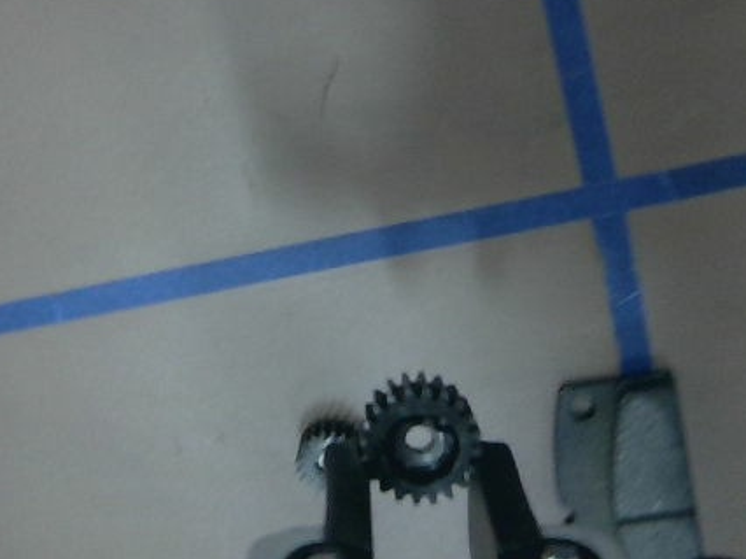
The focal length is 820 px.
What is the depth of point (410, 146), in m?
0.24
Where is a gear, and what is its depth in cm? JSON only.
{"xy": [422, 430], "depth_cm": 16.3}
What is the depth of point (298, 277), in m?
0.25
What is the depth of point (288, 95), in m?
0.24
